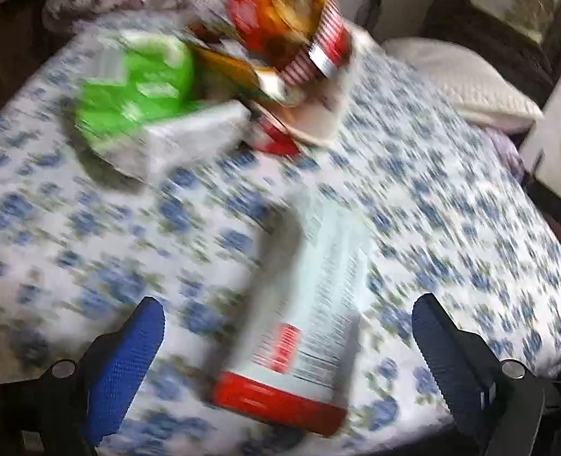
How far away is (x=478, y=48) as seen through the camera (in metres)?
1.01

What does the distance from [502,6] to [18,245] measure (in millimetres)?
1483

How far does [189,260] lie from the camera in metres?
0.15

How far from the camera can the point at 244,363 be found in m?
0.11

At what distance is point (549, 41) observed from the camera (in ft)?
2.68

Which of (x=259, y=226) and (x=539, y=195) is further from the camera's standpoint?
(x=539, y=195)

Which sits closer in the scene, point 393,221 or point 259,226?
point 259,226

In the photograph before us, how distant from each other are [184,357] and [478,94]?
0.70 m

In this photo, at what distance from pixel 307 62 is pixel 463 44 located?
49.60 inches

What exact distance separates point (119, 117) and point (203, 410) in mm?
167

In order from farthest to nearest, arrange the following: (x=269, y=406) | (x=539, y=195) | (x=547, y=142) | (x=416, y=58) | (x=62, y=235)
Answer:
(x=539, y=195) > (x=547, y=142) > (x=416, y=58) > (x=62, y=235) > (x=269, y=406)

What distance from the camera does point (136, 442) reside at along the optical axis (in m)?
0.10

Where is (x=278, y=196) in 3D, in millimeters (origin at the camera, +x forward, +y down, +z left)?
(193, -18, 1)

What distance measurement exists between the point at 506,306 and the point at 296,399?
0.15m

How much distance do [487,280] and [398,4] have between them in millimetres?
1459

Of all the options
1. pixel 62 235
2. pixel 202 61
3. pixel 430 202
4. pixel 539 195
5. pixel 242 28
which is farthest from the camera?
pixel 539 195

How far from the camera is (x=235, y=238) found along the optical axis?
0.543 feet

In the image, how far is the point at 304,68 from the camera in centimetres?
18.1

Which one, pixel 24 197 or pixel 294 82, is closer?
pixel 24 197

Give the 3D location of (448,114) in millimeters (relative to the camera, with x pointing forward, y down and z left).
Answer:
(367, -139, -210)

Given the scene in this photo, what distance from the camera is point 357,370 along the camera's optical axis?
133 mm

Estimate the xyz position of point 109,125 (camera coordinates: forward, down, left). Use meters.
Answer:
(0.175, -0.059, 0.102)

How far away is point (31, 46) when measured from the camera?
1.27 metres
